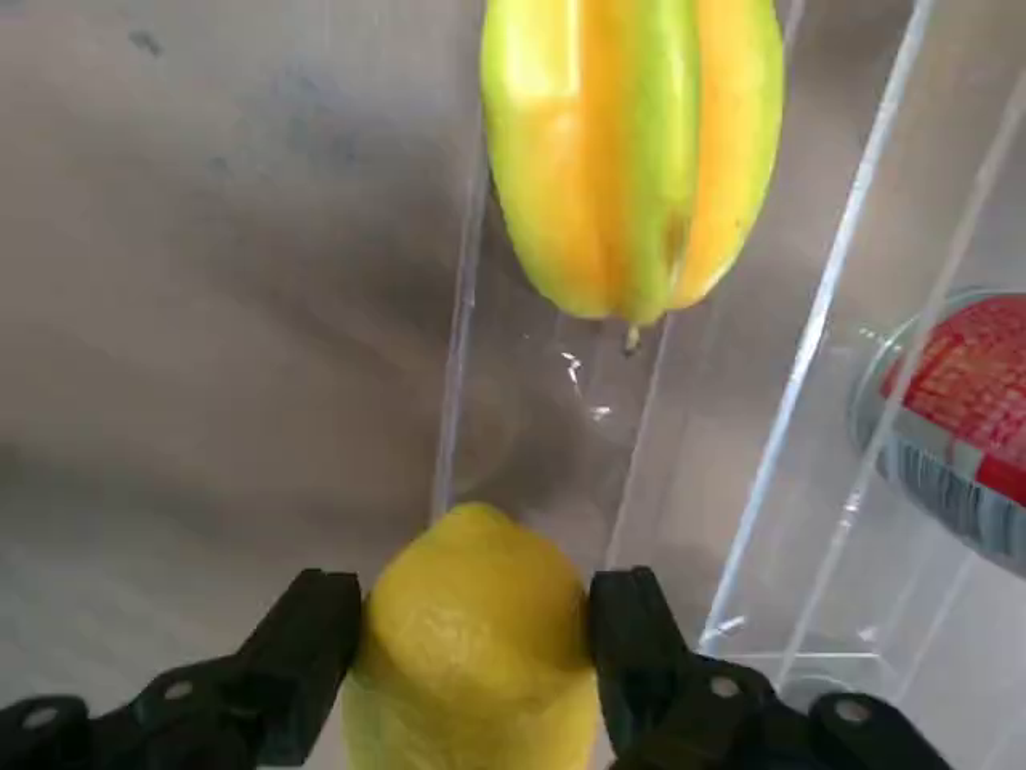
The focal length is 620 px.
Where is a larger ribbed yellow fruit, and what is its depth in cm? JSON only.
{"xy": [634, 145], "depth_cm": 12.9}
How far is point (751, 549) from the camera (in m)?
0.26
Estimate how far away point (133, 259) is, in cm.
18.1
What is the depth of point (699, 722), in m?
0.09
